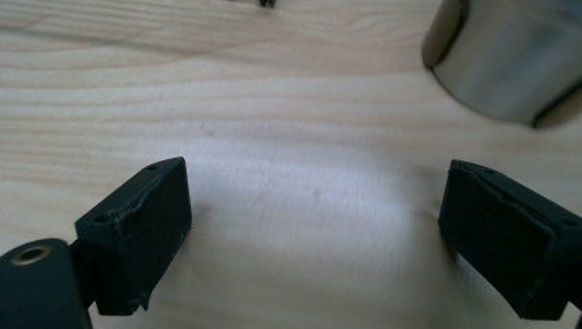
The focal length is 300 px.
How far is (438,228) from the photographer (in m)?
0.099

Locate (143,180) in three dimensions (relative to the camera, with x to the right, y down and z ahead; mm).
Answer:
(-37, 4, 74)

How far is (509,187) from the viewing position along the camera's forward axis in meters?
0.071

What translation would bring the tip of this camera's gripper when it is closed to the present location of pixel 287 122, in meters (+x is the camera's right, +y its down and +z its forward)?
(-0.010, -0.023, 0.005)

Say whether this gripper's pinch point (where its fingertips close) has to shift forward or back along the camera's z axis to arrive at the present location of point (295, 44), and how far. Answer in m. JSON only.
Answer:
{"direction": "forward", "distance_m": 0.024}

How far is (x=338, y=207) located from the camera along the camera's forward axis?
102 millimetres

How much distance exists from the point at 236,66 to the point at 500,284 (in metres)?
0.118

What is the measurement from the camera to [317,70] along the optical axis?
129mm

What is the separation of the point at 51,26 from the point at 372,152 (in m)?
0.160

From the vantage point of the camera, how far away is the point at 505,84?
0.105 meters

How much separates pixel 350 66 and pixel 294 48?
27 mm

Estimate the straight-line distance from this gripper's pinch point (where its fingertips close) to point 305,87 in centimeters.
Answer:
4.1

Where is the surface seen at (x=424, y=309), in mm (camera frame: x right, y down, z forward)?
(40, 43, 88)

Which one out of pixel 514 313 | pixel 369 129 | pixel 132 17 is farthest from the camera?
pixel 132 17

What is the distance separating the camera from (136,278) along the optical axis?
64mm

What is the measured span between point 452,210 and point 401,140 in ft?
0.124

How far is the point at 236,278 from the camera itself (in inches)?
3.61

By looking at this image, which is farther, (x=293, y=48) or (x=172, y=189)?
(x=293, y=48)

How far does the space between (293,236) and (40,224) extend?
8.5cm

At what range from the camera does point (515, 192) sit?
0.069 m

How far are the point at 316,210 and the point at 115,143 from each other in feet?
0.262

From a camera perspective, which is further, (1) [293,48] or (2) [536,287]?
(1) [293,48]

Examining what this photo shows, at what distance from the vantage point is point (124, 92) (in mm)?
124

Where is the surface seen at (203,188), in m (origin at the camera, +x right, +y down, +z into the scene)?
(-0.030, 0.009, 0.105)

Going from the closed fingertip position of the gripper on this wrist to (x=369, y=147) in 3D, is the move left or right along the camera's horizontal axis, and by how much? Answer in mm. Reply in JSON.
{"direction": "right", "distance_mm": 21}

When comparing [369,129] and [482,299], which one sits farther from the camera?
[369,129]

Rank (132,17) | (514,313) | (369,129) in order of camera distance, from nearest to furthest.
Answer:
(514,313) → (369,129) → (132,17)
